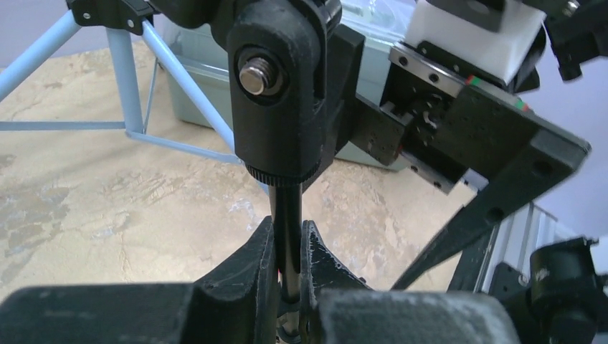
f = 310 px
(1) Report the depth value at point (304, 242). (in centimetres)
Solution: It's about 10.8 cm away.
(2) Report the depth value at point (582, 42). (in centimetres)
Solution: It's about 17.3 cm away.
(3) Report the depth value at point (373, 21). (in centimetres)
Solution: It's about 41.7 cm away.
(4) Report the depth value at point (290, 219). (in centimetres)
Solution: It's about 10.0 cm away.
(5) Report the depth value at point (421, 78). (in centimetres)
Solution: It's about 18.4 cm away.
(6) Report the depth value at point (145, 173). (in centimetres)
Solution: It's about 41.1 cm away.
